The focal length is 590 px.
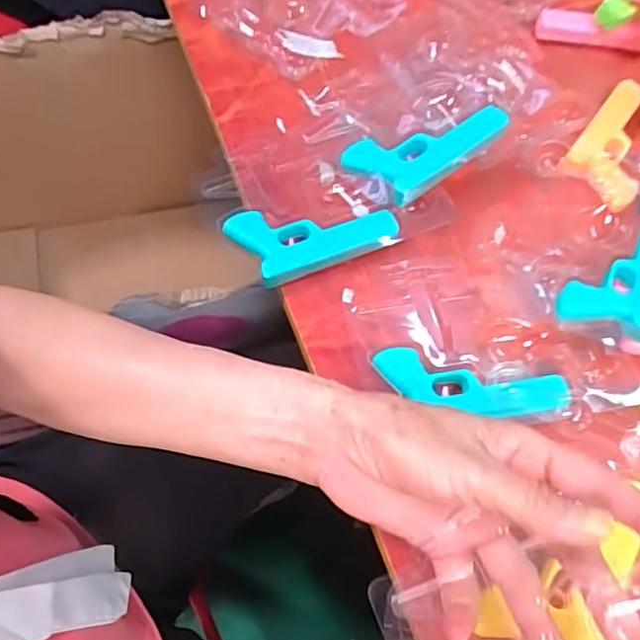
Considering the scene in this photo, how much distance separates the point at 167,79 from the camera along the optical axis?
2.661ft

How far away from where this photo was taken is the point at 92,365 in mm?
324

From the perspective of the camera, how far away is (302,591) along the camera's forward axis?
91.1 centimetres

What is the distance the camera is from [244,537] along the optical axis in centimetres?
94.9

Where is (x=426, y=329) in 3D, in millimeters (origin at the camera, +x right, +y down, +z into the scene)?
(72, 9, 419)

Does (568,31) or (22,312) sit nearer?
(22,312)

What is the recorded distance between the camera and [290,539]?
3.090 feet

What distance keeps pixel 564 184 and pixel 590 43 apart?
158 millimetres

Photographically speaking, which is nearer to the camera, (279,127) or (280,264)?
(280,264)

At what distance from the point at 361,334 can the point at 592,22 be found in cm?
36.0

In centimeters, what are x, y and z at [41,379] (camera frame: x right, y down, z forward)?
(-15.8, 3.4, 32.4)

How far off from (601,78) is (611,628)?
47.3 cm

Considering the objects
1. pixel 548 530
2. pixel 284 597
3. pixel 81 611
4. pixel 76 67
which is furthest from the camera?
pixel 284 597

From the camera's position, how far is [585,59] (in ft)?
1.862

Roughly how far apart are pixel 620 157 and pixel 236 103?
1.013 feet

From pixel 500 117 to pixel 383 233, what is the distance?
0.119m

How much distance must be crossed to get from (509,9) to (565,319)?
33.2 centimetres

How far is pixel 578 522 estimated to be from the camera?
24.9cm

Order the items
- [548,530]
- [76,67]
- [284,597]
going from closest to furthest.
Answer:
[548,530] → [76,67] → [284,597]

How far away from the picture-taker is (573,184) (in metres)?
0.491

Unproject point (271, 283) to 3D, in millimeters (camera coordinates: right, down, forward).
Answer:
(-37, -24, 441)

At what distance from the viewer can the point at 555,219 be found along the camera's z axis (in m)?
0.474

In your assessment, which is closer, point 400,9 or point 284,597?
point 400,9
